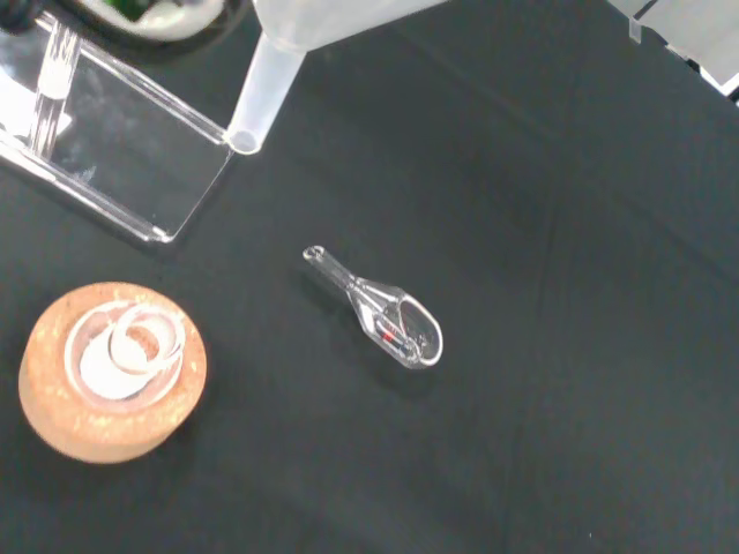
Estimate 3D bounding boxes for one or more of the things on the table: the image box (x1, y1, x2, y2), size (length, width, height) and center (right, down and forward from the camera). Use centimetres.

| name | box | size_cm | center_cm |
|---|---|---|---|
| round wooden holder | [18, 283, 207, 463] | [7.6, 7.6, 3.5] | [-12.1, 4.6, 33.1] |

